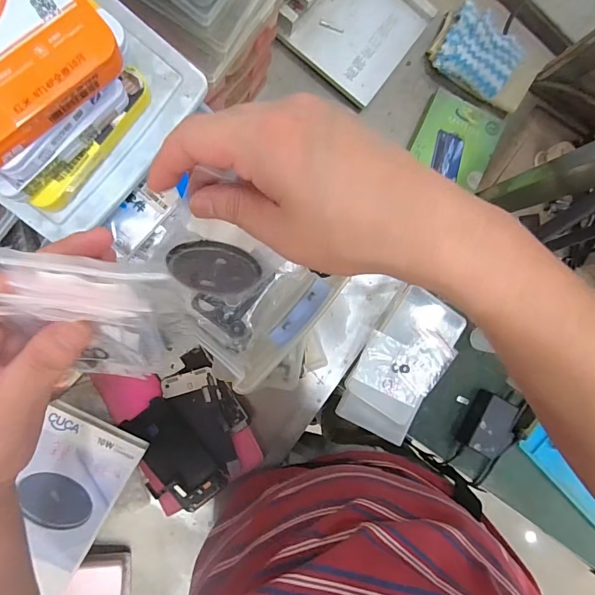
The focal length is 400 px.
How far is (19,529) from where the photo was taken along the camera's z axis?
9.91 inches

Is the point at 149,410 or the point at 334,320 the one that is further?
the point at 334,320

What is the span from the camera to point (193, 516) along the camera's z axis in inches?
20.20

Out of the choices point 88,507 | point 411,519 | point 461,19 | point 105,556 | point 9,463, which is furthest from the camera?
point 461,19

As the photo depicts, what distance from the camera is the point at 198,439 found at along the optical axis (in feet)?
1.611

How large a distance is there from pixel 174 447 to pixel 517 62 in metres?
0.666

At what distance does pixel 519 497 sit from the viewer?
588mm

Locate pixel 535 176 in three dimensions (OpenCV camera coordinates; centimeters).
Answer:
(25.8, -13.2, 43.9)

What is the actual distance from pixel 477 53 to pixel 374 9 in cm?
14.7

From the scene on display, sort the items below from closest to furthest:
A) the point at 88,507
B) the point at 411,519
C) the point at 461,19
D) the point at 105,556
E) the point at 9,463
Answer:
the point at 9,463 < the point at 411,519 < the point at 88,507 < the point at 105,556 < the point at 461,19

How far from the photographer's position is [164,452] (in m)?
0.485

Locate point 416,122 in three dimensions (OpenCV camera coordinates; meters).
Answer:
(0.165, -0.242, 0.556)

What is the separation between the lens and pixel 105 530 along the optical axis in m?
0.492

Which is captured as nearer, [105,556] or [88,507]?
[88,507]

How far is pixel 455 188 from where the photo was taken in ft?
0.558

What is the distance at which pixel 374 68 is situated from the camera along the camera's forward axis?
524 millimetres

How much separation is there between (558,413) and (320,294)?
0.172 m

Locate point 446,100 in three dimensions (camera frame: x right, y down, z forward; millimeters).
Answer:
(200, -265, 541)

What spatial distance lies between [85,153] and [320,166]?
0.169m

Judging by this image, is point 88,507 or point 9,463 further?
point 88,507

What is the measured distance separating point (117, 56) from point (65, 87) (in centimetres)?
3.2

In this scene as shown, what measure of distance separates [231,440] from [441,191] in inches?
16.49

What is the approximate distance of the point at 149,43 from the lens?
0.853 feet
